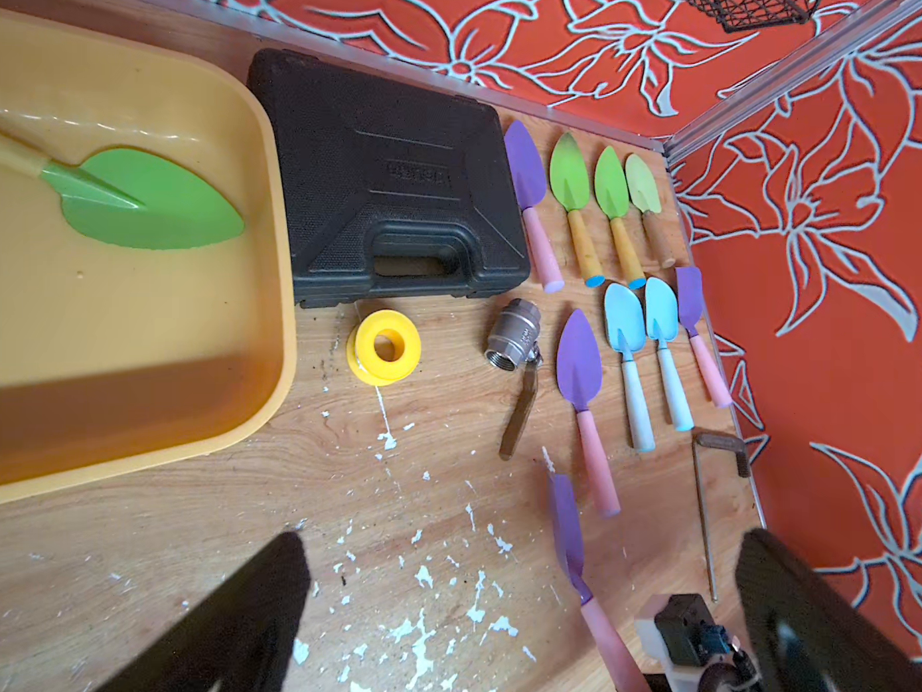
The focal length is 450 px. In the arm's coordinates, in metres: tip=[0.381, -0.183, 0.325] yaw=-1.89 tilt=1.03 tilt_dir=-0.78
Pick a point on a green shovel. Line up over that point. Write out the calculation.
Green shovel: pixel (150, 201)
Where the gripper would land: (268, 521)
Error right in the image ≈ -0.118 m
Error up in the image ≈ 0.198 m
Image right, in the arm's axes = (cos(yaw), sin(yaw)) = (cos(-1.89), sin(-1.89)) = (-0.314, -0.949)
Image up, in the arm's axes = (-sin(yaw), cos(yaw)) = (0.949, -0.314)
Move = error right · image right + error up · image up = -0.118 · (-0.314, -0.949) + 0.198 · (0.949, -0.314) = (0.225, 0.050) m
Goal = tip + move = (0.381, -0.183) + (0.225, 0.050) = (0.606, -0.133) m
Distance to move = √(0.225² + 0.050²) = 0.230 m
Already lined up (within 0.02 m)? 0.230 ≥ 0.02, so no
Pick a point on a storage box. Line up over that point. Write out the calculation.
Storage box: pixel (282, 301)
Where the gripper would land: (268, 521)
Error right in the image ≈ -0.029 m (measured in the arm's xy plane; from this camera angle, the point appears right of the landing spot)
Error up in the image ≈ 0.125 m
Image right, in the arm's axes = (cos(yaw), sin(yaw)) = (cos(-1.89), sin(-1.89)) = (-0.314, -0.949)
Image up, in the arm's axes = (-sin(yaw), cos(yaw)) = (0.949, -0.314)
Move = error right · image right + error up · image up = -0.029 · (-0.314, -0.949) + 0.125 · (0.949, -0.314) = (0.128, -0.012) m
Goal = tip + move = (0.381, -0.183) + (0.128, -0.012) = (0.509, -0.195) m
Distance to move = √(0.128² + (-0.012)²) = 0.129 m
Already lined up (within 0.02 m)? 0.129 ≥ 0.02, so no
